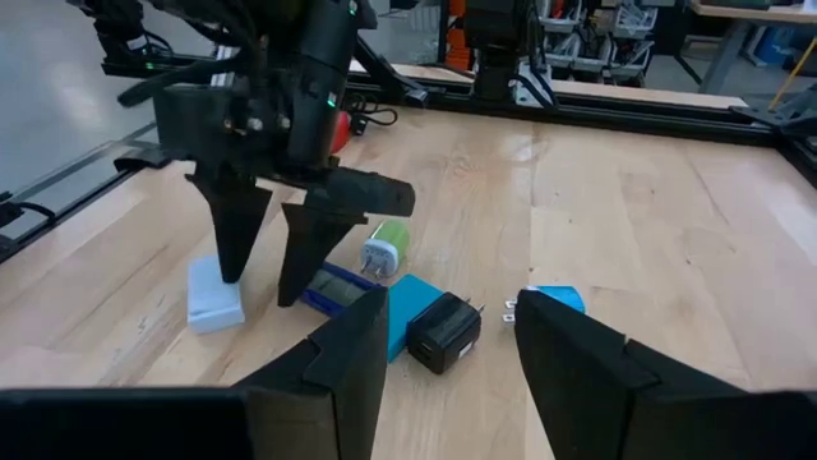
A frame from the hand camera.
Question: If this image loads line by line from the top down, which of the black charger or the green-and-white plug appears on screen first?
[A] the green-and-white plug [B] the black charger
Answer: A

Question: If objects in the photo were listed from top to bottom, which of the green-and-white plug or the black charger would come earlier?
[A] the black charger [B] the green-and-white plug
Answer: B

